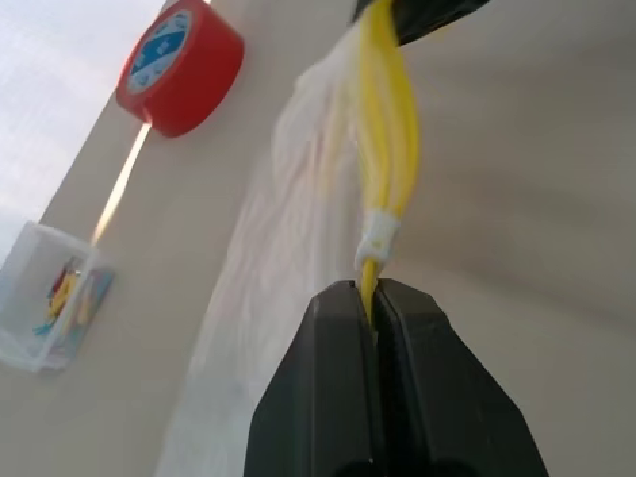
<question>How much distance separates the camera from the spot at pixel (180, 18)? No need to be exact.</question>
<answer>44cm</answer>
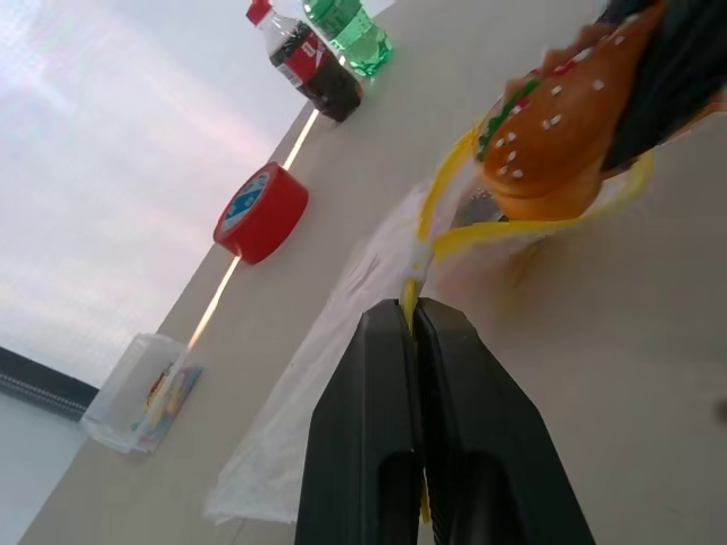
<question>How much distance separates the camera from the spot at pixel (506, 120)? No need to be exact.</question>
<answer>13cm</answer>
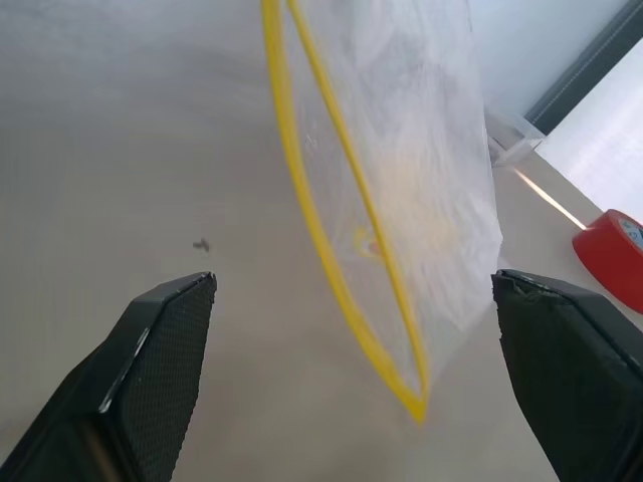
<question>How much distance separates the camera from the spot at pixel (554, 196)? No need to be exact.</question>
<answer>53cm</answer>
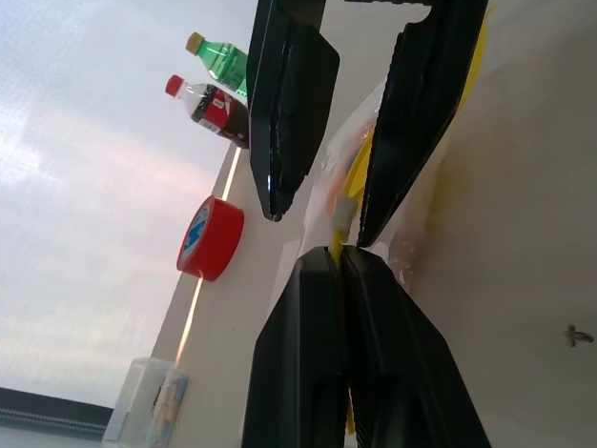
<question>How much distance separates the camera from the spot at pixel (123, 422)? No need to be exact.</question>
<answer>45cm</answer>
